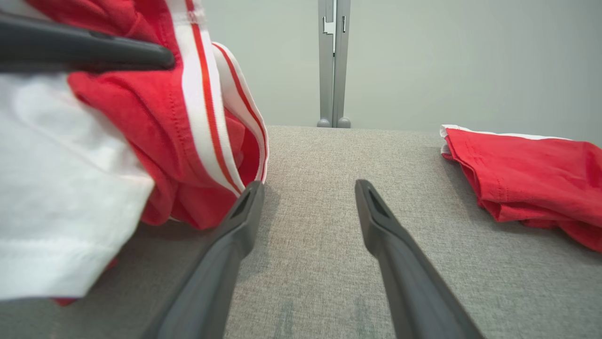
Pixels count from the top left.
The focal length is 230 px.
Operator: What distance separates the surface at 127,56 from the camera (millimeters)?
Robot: 90 millimetres
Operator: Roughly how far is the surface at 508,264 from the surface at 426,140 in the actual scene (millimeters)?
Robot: 197 millimetres
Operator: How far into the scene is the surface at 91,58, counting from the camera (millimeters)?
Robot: 83 millimetres
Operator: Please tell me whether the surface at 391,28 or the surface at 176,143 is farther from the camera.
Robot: the surface at 391,28
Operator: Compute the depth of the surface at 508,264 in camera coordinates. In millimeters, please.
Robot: 164 millimetres
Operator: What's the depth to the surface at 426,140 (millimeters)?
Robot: 325 millimetres
